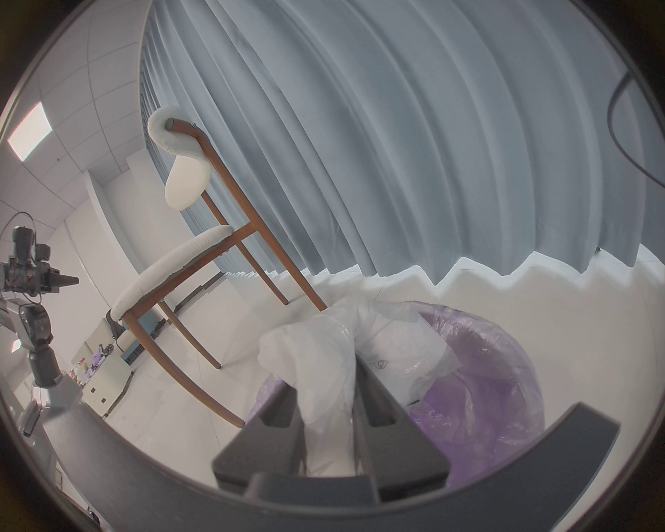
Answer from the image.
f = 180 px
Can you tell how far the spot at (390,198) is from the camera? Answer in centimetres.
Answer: approximately 46.8cm
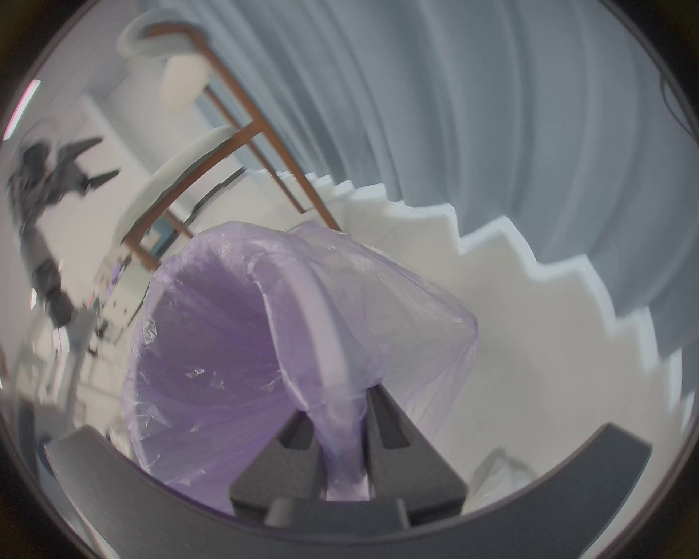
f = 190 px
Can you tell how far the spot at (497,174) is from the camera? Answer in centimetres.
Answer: approximately 26.0cm
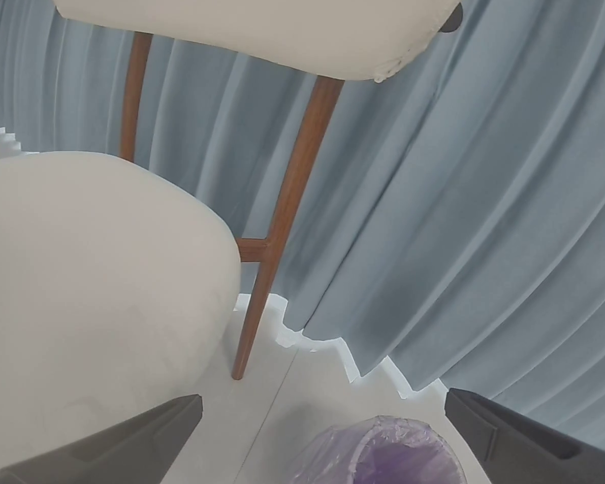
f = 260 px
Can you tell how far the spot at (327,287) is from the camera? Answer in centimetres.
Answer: approximately 61.5cm
